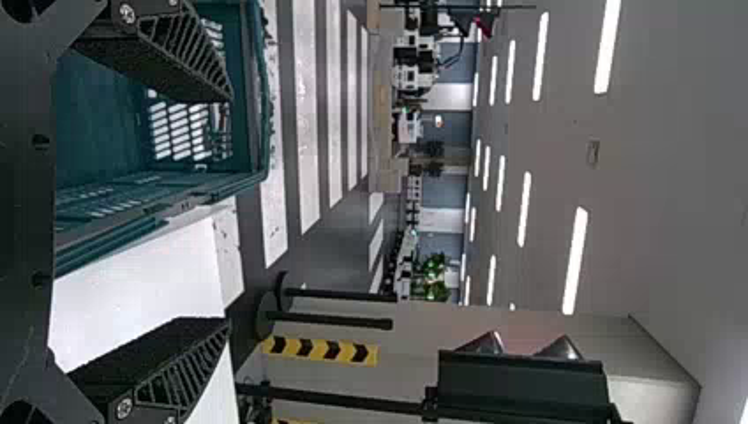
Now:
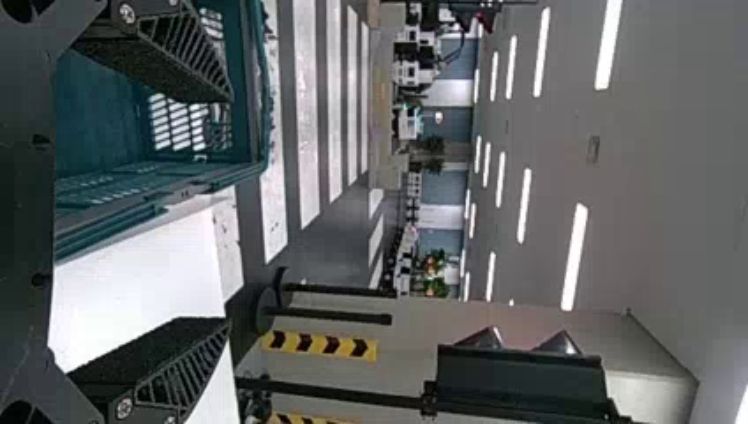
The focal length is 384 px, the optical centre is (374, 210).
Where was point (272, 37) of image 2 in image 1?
[272, 43]
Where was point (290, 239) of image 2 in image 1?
[290, 244]
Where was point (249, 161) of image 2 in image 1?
[249, 171]
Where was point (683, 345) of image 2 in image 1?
[685, 349]
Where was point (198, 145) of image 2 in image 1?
[198, 155]
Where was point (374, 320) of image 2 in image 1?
[375, 325]
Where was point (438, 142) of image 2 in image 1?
[438, 145]
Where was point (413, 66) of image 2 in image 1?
[412, 70]
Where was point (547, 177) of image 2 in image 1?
[548, 181]
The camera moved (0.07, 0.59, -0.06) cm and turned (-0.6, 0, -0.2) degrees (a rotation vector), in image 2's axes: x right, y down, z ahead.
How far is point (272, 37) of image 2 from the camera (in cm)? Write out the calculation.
Same point in image 1: (272, 43)
Lens distortion: small
Without the rotation = (272, 43) rotated by (0.6, 0, 0.2) degrees = (272, 38)
Shift in y = 38 - 37 = 1 px, too small to triangulate
Depth ~ 255.2 cm
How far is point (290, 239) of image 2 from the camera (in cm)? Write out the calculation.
Same point in image 1: (290, 244)
Lens distortion: small
Without the rotation = (290, 244) rotated by (0.6, 0, 0.2) degrees = (290, 240)
Shift in y = 240 - 239 = 1 px, too small to triangulate
Depth ~ 307.9 cm
